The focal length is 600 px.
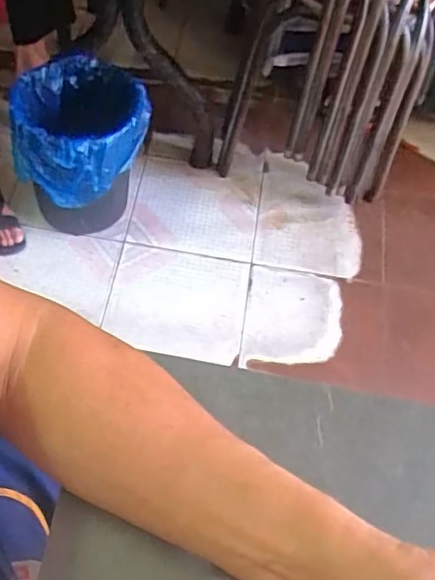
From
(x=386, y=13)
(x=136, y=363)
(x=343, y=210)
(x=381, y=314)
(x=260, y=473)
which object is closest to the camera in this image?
(x=260, y=473)

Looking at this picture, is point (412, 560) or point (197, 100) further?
point (197, 100)

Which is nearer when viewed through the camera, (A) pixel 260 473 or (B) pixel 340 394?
(A) pixel 260 473

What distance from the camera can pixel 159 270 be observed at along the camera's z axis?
1.38 m

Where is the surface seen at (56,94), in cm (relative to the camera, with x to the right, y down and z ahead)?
(-35.1, -41.4, 131.1)

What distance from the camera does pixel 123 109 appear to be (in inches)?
51.96

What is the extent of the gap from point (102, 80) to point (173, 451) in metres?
1.16

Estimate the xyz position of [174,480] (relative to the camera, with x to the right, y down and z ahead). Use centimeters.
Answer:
(-2.2, 9.8, 29.8)

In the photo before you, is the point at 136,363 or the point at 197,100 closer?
the point at 136,363

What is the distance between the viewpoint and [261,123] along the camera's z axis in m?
1.77

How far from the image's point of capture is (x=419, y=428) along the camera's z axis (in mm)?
406

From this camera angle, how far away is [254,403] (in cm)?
40.2

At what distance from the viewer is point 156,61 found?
1.36 metres

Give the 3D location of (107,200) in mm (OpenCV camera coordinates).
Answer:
(-270, -211, 1461)

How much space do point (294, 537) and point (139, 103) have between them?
115.0cm

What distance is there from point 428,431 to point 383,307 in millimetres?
1008

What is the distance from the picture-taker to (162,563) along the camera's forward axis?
332 mm

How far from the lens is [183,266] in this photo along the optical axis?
1393mm

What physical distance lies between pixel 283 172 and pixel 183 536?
1.37 meters

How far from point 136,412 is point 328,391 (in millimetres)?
153

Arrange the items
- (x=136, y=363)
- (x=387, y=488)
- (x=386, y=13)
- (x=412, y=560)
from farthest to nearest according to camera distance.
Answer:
1. (x=386, y=13)
2. (x=387, y=488)
3. (x=136, y=363)
4. (x=412, y=560)

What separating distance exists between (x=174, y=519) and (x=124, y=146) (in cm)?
102.0

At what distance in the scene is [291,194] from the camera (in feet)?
5.11
